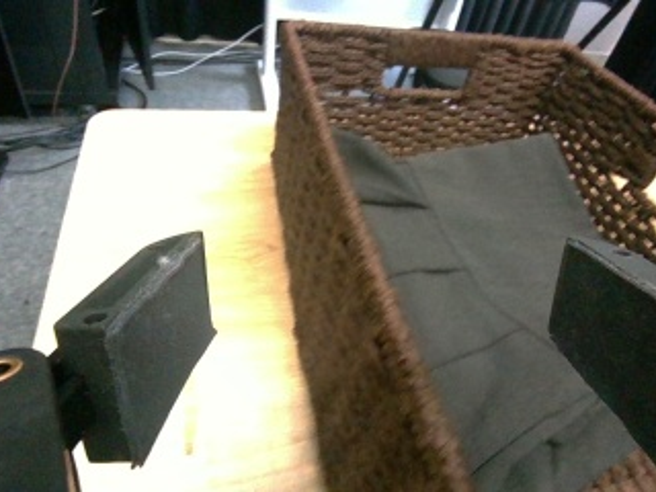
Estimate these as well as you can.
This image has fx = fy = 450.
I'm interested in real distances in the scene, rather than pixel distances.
### Please estimate how far the spot at pixel (165, 91) lies from the spot at pixel (158, 95).
0.037 m

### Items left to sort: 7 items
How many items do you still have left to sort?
I have 7 items left to sort.

### Which of the two, the dark brown woven rectangular basket at pixel (335, 308) or the spot at pixel (359, 247), is further from the camera?
The dark brown woven rectangular basket at pixel (335, 308)

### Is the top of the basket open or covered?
Open

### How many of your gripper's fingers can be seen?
Two of my gripper's fingers can be seen.

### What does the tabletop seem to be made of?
The tabletop seems to be made of light-coloured wood.

### What's the camera depth reading for the spot at pixel (165, 91)?
1.714 m

